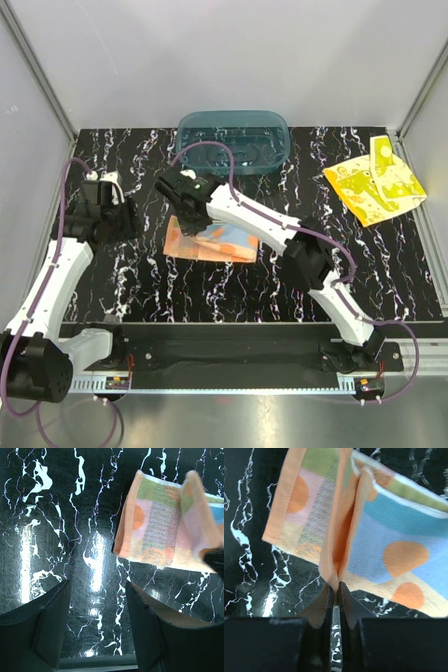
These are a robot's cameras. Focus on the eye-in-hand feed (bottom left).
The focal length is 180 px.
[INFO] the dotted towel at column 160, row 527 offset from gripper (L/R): Right 9.6 cm.
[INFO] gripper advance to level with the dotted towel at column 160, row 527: 14.7 cm.
